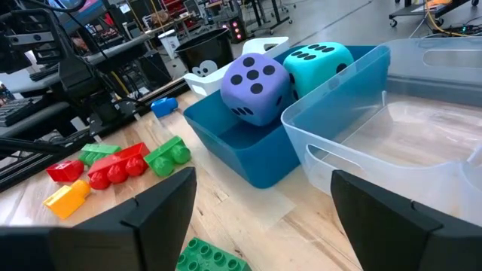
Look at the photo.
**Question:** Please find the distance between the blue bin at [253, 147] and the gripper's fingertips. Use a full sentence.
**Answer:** From the fingertips, the distance to the blue bin at [253, 147] comes to 134 millimeters.

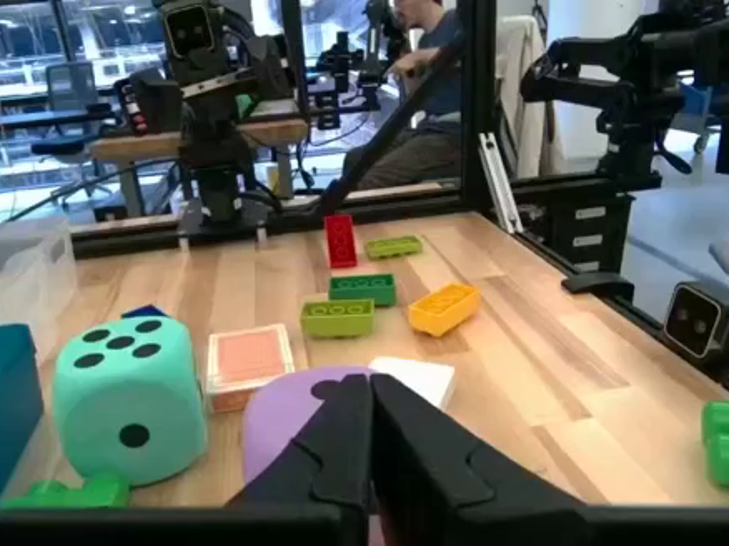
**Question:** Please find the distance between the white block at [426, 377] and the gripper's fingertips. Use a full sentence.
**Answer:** From the fingertips, the distance to the white block at [426, 377] comes to 272 millimeters.

